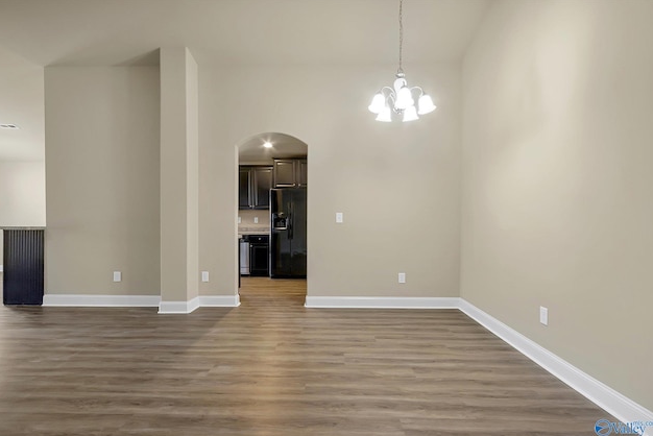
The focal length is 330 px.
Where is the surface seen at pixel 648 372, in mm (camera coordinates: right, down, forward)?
(1585, 764, 1641)

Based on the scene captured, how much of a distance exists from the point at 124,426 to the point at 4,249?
4.08m

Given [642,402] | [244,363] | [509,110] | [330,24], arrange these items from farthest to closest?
[330,24]
[509,110]
[244,363]
[642,402]

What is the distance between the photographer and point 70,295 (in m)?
4.17

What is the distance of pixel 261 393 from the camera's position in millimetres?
2025

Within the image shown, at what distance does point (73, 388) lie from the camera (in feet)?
6.82

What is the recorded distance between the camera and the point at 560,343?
2.30 m

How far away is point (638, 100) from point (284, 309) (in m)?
3.59

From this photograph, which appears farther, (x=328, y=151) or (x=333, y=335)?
(x=328, y=151)

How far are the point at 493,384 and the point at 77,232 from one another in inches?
189

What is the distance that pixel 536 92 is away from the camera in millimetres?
2598

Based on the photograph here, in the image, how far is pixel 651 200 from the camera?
1640 millimetres

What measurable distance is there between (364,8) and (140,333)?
12.9 feet

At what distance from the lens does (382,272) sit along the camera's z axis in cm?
417

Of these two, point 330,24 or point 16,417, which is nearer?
point 16,417

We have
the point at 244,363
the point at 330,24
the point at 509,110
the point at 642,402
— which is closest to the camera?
the point at 642,402

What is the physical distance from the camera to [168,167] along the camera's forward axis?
388 centimetres

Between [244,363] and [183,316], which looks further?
[183,316]

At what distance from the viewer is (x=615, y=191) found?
185 cm

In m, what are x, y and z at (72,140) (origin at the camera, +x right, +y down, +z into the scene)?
(-3.24, -0.99, 4.21)

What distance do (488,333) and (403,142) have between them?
2.35m

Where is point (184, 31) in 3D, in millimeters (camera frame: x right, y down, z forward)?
(-1580, -2064, 3682)

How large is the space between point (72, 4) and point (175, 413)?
3981mm
